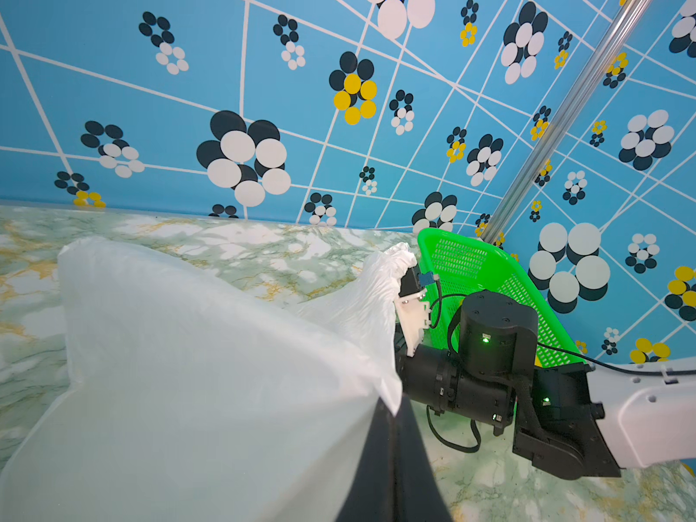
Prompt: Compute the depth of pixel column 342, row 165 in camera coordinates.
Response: 0.629 m

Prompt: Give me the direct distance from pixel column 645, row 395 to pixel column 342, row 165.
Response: 0.571 m

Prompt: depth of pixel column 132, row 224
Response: 0.523 m

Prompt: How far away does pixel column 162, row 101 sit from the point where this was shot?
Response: 0.483 m

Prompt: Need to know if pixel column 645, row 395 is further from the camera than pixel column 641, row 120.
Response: Nope

